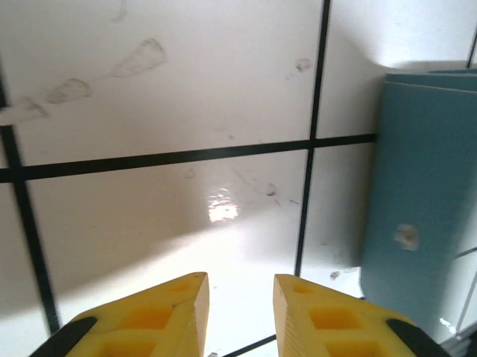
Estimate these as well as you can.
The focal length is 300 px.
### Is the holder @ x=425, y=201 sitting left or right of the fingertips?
I'd say right.

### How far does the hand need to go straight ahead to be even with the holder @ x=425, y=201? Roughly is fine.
3 centimetres from the fingertips.

